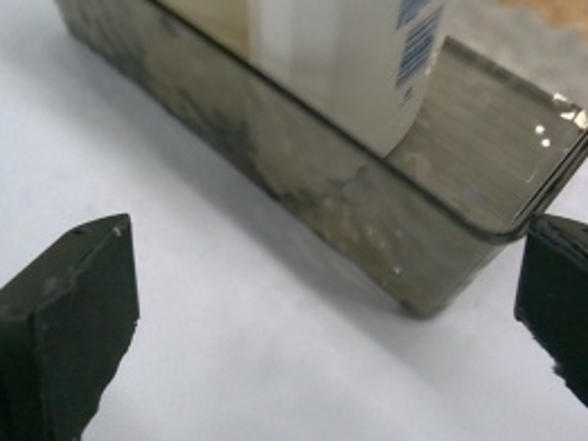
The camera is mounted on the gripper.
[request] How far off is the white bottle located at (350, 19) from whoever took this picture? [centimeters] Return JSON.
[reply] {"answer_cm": 14.5}
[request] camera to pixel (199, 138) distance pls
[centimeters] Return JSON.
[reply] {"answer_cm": 24.1}
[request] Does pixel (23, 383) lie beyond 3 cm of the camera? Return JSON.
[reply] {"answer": true}
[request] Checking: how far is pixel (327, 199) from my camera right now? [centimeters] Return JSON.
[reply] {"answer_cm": 18.3}
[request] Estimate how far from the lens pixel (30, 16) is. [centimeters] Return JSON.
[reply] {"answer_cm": 28.4}
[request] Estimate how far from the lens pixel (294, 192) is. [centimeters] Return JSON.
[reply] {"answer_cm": 20.1}
